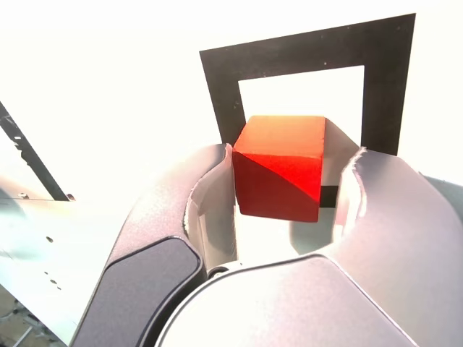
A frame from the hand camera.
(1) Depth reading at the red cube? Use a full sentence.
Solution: Seen from the camera, the red cube lies at a depth of 4.5 in.
